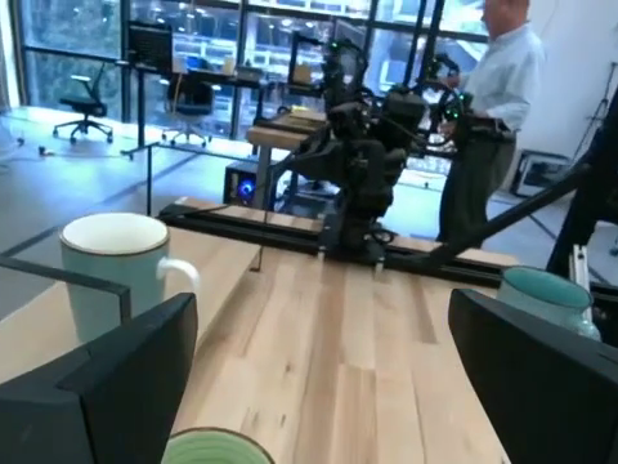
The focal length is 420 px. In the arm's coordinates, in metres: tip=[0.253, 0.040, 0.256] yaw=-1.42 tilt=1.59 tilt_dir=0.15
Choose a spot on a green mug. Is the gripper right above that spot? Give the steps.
Green mug: pixel (200, 445)
Going straight down, the gripper lands: below the picture
Error right in the picture: about -0.040 m
Error up in the picture: about 0.104 m
Picture right, in the arm's axes = (cos(yaw), sin(yaw)) = (cos(-1.42), sin(-1.42)) = (0.150, -0.989)
Picture up, in the arm's axes = (-sin(yaw), cos(yaw)) = (0.989, 0.150)
Move = error right * picture right + error up * picture up = -0.040 * (0.150, -0.989) + 0.104 * (0.989, 0.150) = (0.097, 0.055) m
New position = tip + move = (0.253, 0.040) + (0.097, 0.055) = (0.350, 0.095) m
Length of the move = sqrt(0.097^2 + 0.055^2) = 0.112 m
Lined up (within 0.02 m)? 0.112 >= 0.02, so no
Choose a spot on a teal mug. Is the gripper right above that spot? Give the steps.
Teal mug: pixel (115, 242)
Going straight down, the gripper lands: below the picture
Error right in the picture: about -0.144 m
Error up in the picture: about 0.239 m
Picture right, in the arm's axes = (cos(yaw), sin(yaw)) = (cos(-1.42), sin(-1.42)) = (0.150, -0.989)
Picture up, in the arm's axes = (-sin(yaw), cos(yaw)) = (0.989, 0.150)
Move = error right * picture right + error up * picture up = -0.144 * (0.150, -0.989) + 0.239 * (0.989, 0.150) = (0.215, 0.178) m
New position = tip + move = (0.253, 0.040) + (0.215, 0.178) = (0.468, 0.218) m
Length of the move = sqrt(0.215^2 + 0.178^2) = 0.279 m
Lined up (within 0.02 m)? 0.279 >= 0.02, so no
